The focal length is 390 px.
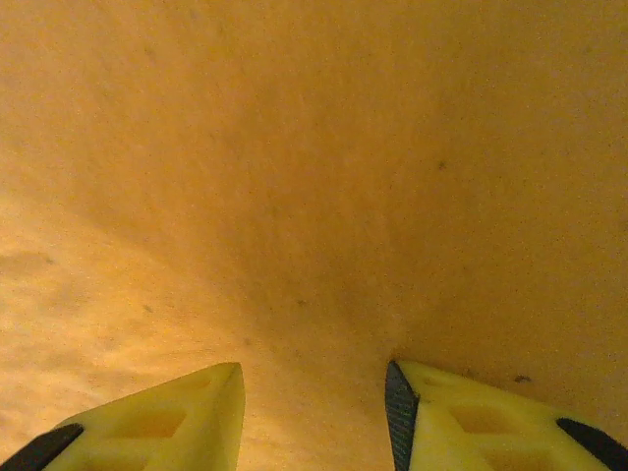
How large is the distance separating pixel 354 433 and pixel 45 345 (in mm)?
121

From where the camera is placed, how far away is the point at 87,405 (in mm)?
152

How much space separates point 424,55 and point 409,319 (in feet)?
0.171

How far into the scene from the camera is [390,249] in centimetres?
7.9

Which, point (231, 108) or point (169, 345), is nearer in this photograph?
point (231, 108)

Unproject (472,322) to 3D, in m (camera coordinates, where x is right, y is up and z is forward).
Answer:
(0.033, -0.018, 0.079)

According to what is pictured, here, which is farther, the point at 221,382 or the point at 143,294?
the point at 143,294

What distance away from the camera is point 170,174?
8.9cm

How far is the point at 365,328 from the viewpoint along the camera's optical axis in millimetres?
89

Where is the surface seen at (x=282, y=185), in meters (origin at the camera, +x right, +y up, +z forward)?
(-0.007, 0.010, 0.080)

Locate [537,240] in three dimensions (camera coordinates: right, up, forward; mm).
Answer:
(40, -1, 69)

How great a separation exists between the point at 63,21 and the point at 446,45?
0.079m

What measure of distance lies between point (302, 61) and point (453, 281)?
0.051 m

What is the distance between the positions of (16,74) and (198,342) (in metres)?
0.083

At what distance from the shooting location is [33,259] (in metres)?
0.122

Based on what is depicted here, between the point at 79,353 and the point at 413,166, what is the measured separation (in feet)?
0.447

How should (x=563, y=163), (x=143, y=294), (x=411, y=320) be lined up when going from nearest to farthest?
(x=563, y=163) < (x=411, y=320) < (x=143, y=294)

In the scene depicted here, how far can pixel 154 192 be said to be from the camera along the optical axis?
0.092 m

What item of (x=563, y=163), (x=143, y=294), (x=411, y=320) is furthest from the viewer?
(x=143, y=294)

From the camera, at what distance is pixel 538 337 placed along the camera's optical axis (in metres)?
0.076

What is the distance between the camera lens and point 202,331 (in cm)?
10.8

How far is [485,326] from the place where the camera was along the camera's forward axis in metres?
0.079

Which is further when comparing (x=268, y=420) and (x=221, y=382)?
(x=268, y=420)
